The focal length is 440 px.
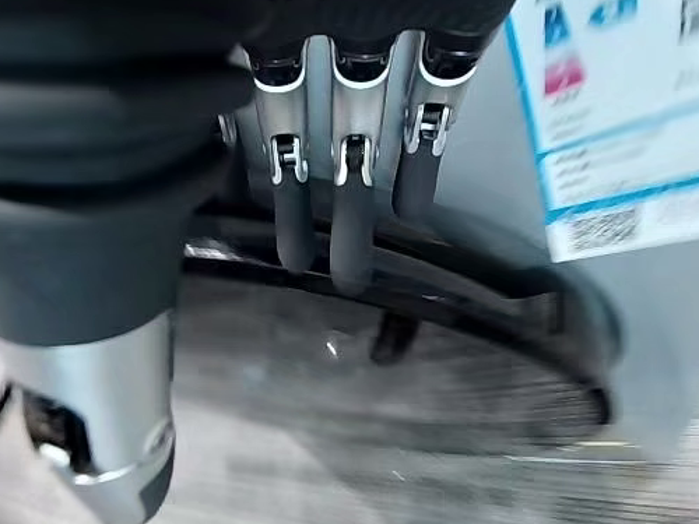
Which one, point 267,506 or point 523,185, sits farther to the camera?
point 267,506

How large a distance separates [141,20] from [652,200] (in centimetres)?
15.5

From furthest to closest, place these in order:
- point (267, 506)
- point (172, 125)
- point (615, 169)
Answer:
point (267, 506) → point (615, 169) → point (172, 125)

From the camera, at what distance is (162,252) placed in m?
0.081

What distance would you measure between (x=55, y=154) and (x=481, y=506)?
26.61 inches

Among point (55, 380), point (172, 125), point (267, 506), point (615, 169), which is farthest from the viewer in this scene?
point (267, 506)

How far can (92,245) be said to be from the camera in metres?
0.071

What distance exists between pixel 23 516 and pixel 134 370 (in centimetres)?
123.7

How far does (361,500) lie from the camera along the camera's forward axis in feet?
2.192

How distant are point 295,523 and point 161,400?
0.696 m

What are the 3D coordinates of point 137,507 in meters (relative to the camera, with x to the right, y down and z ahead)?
(-0.061, 0.071, 0.121)

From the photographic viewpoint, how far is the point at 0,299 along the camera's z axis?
0.078 m

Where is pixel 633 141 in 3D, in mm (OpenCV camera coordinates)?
(78, -33, 130)

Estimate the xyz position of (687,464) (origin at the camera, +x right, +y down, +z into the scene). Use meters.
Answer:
(0.383, 0.232, 0.534)

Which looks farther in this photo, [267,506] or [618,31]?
[267,506]

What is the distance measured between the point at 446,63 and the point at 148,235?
0.079 metres

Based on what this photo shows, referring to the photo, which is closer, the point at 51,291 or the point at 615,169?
the point at 51,291

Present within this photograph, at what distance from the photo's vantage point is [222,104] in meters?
0.068

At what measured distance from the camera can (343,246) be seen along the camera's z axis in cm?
15.2

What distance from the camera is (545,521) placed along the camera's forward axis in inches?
22.29

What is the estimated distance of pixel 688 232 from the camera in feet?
0.526

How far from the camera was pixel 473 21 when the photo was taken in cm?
7.6
